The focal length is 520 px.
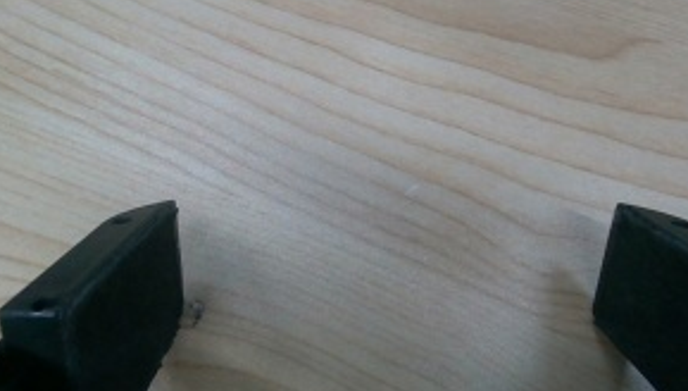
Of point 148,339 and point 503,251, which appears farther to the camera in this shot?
point 503,251

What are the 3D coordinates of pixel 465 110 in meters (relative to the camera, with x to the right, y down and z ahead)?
(0.029, -0.020, 0.124)

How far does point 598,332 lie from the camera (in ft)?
0.32

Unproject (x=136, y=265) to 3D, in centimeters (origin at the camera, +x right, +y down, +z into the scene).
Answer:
(-3.0, 1.0, 7.3)

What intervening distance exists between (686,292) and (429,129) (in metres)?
0.06

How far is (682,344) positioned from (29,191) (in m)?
0.13

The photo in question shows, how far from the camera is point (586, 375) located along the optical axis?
9.5 centimetres

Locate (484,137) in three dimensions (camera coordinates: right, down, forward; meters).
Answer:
(0.032, -0.013, 0.121)

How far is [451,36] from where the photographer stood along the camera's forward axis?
0.14m

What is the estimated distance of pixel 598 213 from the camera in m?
0.11

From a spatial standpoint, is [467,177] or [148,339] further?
[467,177]

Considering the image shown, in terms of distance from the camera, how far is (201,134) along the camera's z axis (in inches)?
4.77

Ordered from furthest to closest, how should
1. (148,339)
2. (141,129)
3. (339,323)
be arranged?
1. (141,129)
2. (339,323)
3. (148,339)

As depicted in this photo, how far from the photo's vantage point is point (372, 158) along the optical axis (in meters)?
0.12

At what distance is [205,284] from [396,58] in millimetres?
73

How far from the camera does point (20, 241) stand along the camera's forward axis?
10.7 centimetres

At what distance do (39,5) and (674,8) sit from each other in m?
0.17

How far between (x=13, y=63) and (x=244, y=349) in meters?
0.10

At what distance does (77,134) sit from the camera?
12.1 cm

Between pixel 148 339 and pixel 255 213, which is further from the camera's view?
pixel 255 213

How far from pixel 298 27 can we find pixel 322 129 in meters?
0.03

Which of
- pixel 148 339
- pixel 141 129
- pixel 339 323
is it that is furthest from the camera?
pixel 141 129

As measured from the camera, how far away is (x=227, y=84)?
128 mm
